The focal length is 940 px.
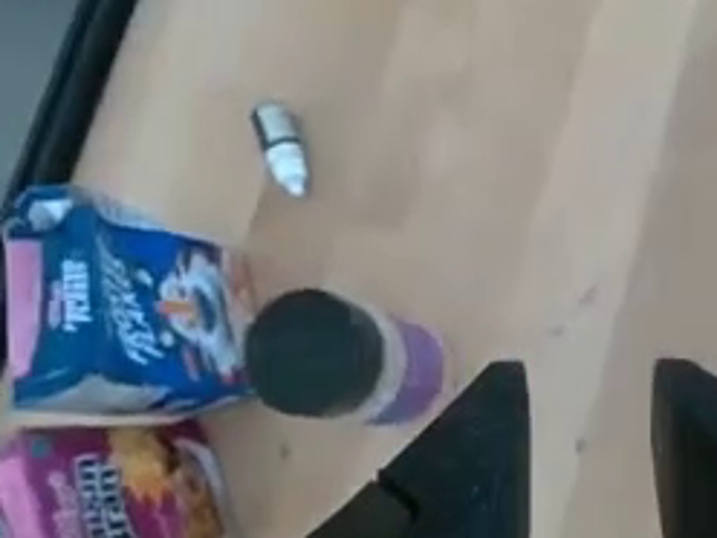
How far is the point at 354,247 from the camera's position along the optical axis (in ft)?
1.47

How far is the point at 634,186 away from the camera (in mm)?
403

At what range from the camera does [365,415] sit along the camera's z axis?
35.2 centimetres

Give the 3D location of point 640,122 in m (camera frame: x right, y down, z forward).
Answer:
(0.128, -0.066, 0.408)

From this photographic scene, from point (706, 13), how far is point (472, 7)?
0.11 meters

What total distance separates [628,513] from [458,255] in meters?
0.14

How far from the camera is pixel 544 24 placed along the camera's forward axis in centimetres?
43.6

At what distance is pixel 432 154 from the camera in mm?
445

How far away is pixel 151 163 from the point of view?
0.50 meters

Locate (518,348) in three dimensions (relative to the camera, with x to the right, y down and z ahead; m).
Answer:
(0.071, 0.035, 0.408)

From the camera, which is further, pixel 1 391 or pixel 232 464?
pixel 1 391

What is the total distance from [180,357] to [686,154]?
23.2 centimetres

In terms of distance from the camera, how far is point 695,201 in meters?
0.39

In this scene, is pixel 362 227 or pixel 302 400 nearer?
pixel 302 400

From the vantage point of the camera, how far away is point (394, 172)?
0.45 m

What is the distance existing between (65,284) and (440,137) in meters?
0.18

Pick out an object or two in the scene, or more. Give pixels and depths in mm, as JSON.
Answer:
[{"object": "pink box", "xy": [88, 510], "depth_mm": 364}, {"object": "dark-lidded purple jar", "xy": [331, 357], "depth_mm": 322}]

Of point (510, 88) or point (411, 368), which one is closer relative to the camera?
point (411, 368)
